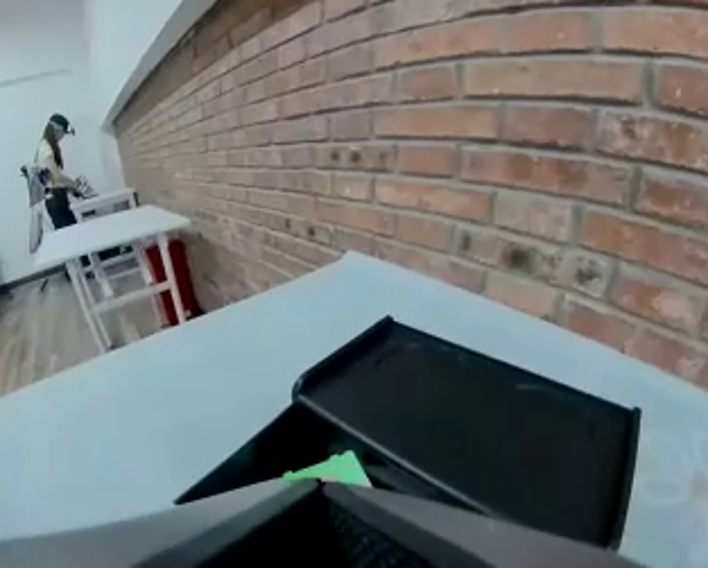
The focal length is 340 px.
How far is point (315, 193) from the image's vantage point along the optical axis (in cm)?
76.6

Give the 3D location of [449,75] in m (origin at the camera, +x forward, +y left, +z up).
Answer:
(0.451, -0.139, 0.299)

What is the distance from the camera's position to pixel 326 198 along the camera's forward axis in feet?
2.432

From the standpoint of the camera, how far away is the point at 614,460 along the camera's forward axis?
0.185 m

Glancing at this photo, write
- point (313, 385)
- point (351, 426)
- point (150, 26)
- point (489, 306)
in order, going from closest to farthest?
point (351, 426)
point (313, 385)
point (489, 306)
point (150, 26)

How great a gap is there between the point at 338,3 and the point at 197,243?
1.329 m

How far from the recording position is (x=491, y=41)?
38.9 cm

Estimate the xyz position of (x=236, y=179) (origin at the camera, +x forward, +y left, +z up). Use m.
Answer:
(1.059, 0.379, 0.345)

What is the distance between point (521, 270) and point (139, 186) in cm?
296.2

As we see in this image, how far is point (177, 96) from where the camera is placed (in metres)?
1.272

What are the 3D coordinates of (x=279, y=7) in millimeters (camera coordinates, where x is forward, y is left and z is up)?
(655, 156, 629)

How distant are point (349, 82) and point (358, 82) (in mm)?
24

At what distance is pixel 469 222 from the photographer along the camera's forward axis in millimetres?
507

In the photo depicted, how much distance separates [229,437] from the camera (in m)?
0.297

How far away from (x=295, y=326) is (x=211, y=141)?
96.2cm

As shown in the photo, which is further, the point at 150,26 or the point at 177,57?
the point at 177,57

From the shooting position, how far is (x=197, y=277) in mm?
1786

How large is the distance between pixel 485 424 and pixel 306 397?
13.6 cm

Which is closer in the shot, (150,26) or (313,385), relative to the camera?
(313,385)

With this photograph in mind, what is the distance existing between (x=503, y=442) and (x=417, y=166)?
44.7cm

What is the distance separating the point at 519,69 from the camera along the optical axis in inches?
14.93

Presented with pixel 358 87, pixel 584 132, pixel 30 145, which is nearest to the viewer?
pixel 584 132

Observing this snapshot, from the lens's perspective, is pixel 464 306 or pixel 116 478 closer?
pixel 116 478
